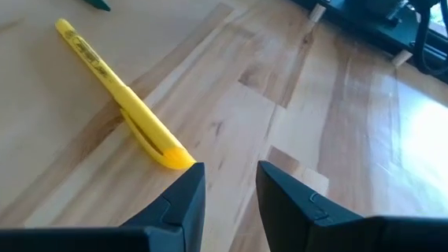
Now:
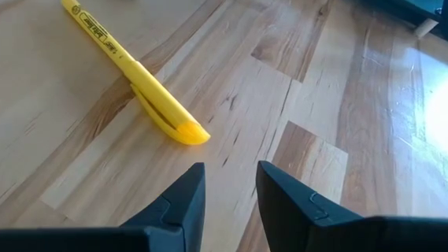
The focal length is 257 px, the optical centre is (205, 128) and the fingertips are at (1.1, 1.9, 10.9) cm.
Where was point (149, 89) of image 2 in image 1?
[138, 114]
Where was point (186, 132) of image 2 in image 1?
[172, 157]
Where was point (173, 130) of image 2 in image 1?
[160, 155]
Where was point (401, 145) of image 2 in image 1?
[379, 171]
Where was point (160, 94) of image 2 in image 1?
[148, 119]
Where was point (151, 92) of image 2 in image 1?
[140, 117]
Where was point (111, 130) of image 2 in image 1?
[98, 154]
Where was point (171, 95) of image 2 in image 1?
[159, 120]
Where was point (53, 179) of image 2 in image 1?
[39, 203]
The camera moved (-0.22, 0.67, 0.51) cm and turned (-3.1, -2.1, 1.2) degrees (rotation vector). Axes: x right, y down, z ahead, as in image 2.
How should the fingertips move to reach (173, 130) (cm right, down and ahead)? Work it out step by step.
Same point in image 1: (160, 155)
Lens distortion: small
With the camera's turn undone = (160, 155) rotated by (3.1, 2.1, -1.2) degrees = (170, 142)
Parallax in y = 142 - 130 = 12 px
Pixels from centre = 142 - 128 = 14 px
Depth = (focal length × move down - pixels from centre × move ahead) / parallax = (257 × 0.67 - 14 × 0.51) / 12 = (172.19 - 7.14) / 12 = 165.05 / 12 = 13.8 cm
Right of the camera = (x - centre x) × depth / focal length = (173 - 205) × 13.8 / 257 = -1.7 cm
Down from the camera = (y - centre y) × depth / focal length = (130 - 128) × 13.8 / 257 = 0.1 cm
Offset = (right, down, depth) - fingertips = (-1.7, 0.1, 13.8) - (1.1, 1.9, 10.9) = (-2.8, -1.8, 2.9) cm
Would closing now pinch that exact spot? no
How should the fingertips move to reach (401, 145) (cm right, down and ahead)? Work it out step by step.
Same point in image 1: (379, 171)
Lens distortion: small
With the camera's turn undone = (379, 171) rotated by (3.1, 2.1, -1.2) degrees = (392, 154)
Parallax in x = 392 - 401 = -9 px, too small to triangulate
Depth by eye ≈ 17.7 cm
Right of the camera ≈ 13.7 cm
Down from the camera ≈ 1.2 cm
Offset = (right, down, depth) - fingertips = (13.7, 1.2, 17.7) - (1.1, 1.9, 10.9) = (12.6, -0.7, 6.8) cm
Would closing now pinch that exact spot? no
